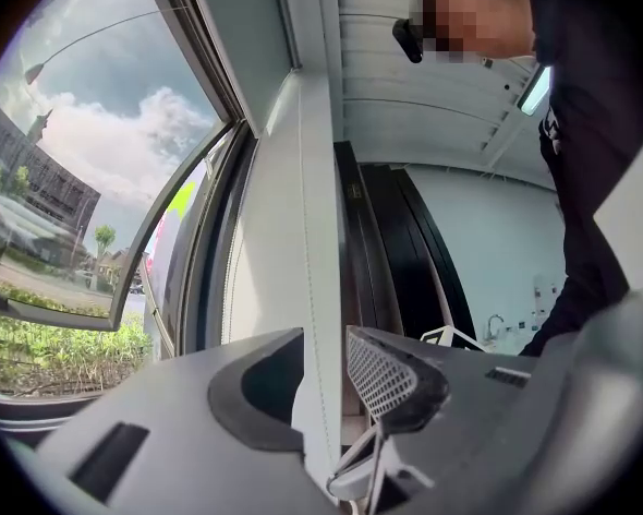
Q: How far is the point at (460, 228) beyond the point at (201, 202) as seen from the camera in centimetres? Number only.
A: 99.4
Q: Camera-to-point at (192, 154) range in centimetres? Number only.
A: 38.8
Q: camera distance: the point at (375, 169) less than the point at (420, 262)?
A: no
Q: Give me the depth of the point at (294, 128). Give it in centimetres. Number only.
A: 46.2
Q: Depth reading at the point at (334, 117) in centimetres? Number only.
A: 111.6
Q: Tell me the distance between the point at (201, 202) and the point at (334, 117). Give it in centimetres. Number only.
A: 136.4
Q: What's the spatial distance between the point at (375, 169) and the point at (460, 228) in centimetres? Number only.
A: 137.8
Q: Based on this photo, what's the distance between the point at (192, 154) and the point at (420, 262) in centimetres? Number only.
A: 80.1
